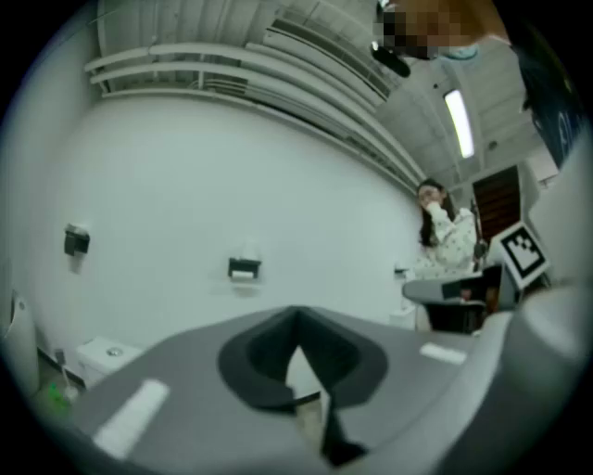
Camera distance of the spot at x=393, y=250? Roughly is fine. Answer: 1.6 m.
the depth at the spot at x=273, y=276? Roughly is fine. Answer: 0.8 m.
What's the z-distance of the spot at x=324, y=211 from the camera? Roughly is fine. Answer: 1.2 m.
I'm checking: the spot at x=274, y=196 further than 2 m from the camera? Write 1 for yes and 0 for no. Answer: 0
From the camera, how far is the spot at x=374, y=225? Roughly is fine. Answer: 1.5 m.
